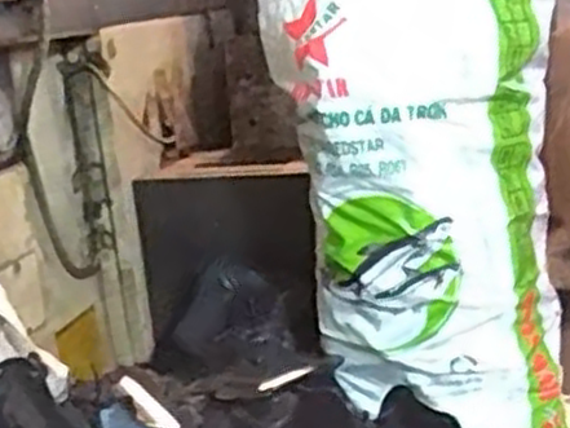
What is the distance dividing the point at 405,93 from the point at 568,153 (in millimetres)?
935

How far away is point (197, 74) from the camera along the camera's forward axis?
2.049m

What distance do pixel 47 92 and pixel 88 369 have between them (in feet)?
1.574

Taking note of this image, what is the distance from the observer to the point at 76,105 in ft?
5.562

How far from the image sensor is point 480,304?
1.284 metres

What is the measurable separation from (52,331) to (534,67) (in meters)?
0.851

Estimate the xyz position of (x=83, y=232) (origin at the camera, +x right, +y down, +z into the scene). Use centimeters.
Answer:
(-34.9, 3.2, 169.7)

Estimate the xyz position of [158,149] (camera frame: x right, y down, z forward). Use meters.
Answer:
(-0.240, -0.124, 1.851)

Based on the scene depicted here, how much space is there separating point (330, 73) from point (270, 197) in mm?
373

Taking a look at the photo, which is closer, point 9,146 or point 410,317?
point 410,317

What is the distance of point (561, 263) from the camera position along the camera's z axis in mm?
2052

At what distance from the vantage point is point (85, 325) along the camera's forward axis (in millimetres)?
1723

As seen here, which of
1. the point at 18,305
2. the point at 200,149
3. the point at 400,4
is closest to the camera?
the point at 400,4

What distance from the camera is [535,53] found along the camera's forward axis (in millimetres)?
1272

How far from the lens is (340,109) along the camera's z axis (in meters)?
1.251

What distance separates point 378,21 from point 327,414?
528 millimetres

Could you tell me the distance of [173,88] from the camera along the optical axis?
1.940 m

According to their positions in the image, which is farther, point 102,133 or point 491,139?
point 102,133

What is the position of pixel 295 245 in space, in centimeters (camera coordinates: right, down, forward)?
(1.9, 5.1, 155.8)

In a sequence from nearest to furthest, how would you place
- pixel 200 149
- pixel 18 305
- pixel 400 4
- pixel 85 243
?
pixel 400 4, pixel 18 305, pixel 85 243, pixel 200 149

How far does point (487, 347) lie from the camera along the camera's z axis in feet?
4.252

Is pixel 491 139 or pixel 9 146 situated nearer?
pixel 491 139

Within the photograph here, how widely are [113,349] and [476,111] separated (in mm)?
859
